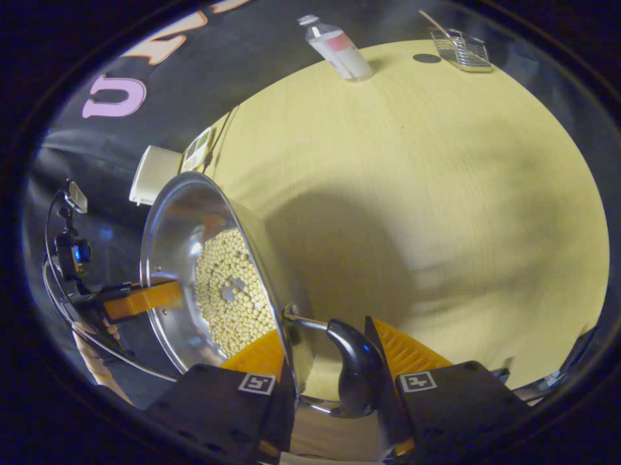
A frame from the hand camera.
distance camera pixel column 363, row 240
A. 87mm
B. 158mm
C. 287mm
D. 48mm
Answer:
B.
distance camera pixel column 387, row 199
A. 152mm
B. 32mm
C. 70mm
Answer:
A.
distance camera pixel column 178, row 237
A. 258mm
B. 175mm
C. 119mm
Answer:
A.
